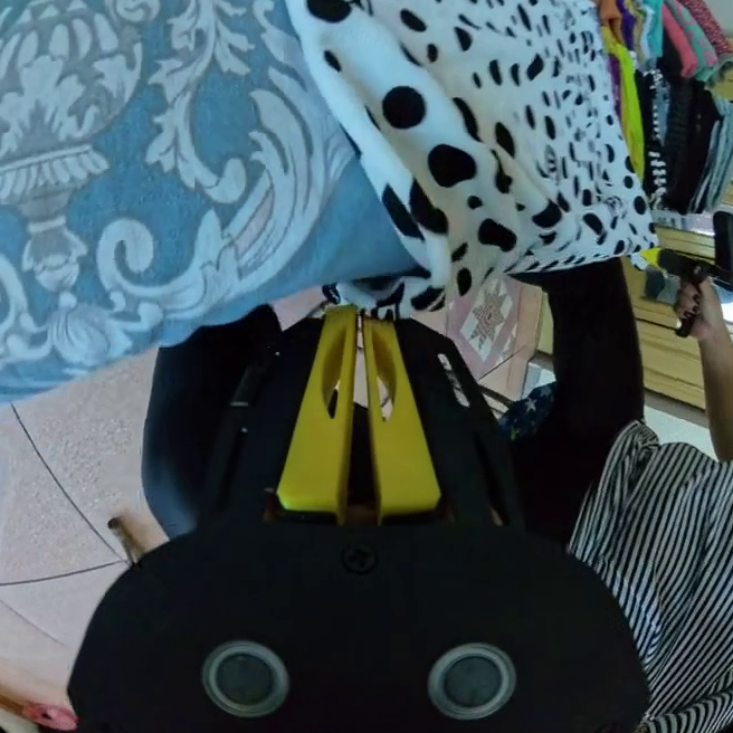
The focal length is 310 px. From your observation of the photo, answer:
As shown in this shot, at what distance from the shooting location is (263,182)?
130 millimetres

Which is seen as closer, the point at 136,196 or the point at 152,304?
the point at 136,196

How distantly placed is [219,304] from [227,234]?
0.040 metres

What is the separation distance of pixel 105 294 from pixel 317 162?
0.412 feet

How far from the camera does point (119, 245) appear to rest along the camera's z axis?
0.103 meters

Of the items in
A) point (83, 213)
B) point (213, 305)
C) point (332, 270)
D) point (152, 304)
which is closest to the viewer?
point (83, 213)

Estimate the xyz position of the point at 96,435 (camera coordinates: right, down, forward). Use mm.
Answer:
(-791, 236, 716)

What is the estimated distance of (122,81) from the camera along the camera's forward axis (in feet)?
0.236

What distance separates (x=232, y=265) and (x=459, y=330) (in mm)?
1576

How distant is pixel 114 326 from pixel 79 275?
31 millimetres

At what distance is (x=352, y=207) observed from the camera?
16.3 cm

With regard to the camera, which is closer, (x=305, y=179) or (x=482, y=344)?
(x=305, y=179)

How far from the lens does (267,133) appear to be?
0.122m

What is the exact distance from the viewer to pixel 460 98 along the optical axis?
0.186m

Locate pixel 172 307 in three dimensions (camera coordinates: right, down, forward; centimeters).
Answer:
(-9.6, -2.7, 13.6)

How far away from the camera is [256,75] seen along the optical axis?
107mm

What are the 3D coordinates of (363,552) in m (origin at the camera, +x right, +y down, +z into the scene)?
(0.000, 0.035, 0.055)

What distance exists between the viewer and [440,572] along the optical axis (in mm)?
51

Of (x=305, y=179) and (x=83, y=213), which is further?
(x=305, y=179)

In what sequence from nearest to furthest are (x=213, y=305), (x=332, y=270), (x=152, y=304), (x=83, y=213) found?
(x=83, y=213)
(x=152, y=304)
(x=213, y=305)
(x=332, y=270)

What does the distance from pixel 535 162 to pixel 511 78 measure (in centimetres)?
9.9

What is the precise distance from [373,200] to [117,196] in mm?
137

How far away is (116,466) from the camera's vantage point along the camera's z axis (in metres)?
0.783
